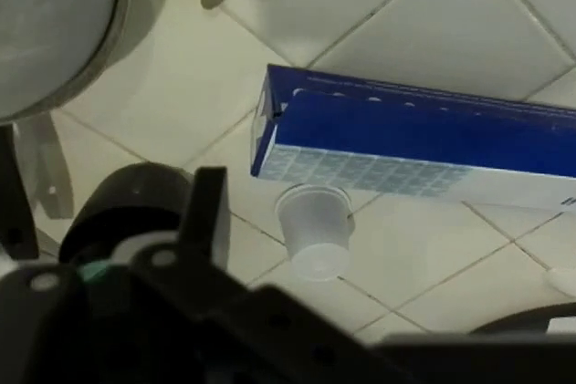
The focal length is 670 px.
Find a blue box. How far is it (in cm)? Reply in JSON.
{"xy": [500, 139], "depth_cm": 36.3}
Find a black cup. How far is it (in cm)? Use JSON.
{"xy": [125, 211], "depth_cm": 37.0}
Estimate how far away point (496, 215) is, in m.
0.463
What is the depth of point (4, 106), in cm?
30.6
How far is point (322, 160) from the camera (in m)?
0.336
